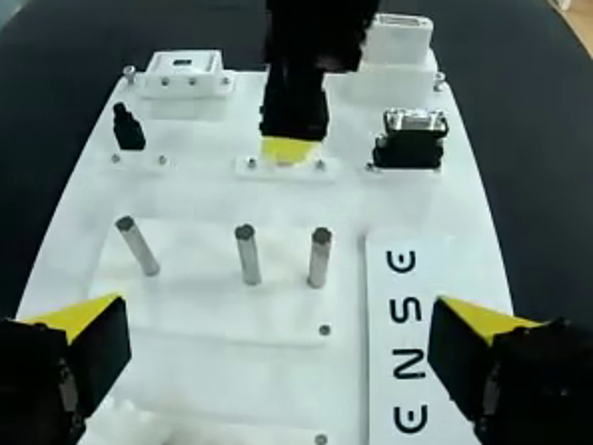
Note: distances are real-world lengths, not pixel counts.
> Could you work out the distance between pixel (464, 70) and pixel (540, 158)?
4.1 in
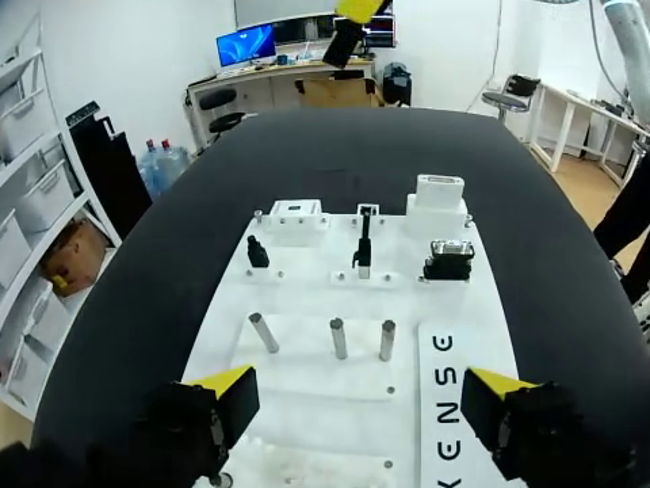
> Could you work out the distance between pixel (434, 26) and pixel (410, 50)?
13.7 in
